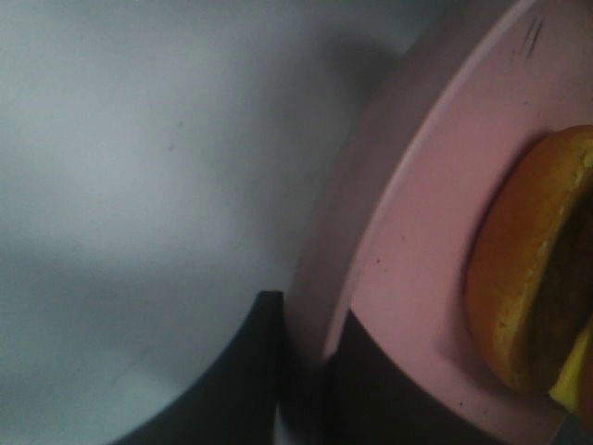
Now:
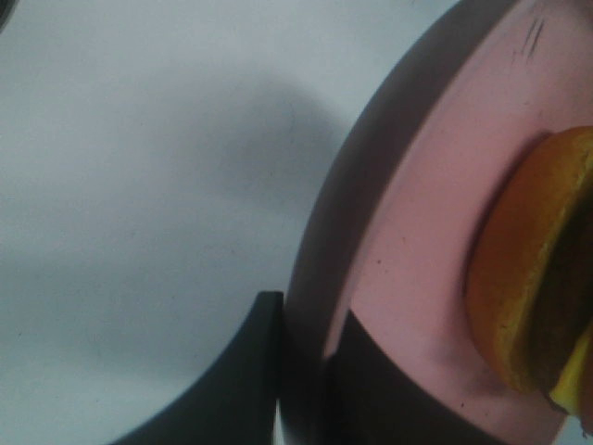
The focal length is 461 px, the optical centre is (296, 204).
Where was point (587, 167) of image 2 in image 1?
moved
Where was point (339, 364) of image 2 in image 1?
on the gripper
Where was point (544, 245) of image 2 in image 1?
moved
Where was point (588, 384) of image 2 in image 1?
moved
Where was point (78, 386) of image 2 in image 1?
out of view
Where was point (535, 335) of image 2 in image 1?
moved
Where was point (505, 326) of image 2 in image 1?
moved
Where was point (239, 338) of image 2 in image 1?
on the gripper
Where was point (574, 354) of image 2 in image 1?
moved
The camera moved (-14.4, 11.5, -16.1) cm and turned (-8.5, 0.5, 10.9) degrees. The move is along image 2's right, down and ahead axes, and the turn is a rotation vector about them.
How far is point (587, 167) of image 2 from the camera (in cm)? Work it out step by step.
Same point in image 1: it moved, so can't triangulate
Depth by eye ≈ 13.9 cm
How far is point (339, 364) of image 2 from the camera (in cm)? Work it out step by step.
Same point in image 1: it moves with the camera, so can't triangulate
Depth by eye ≈ 8.2 cm
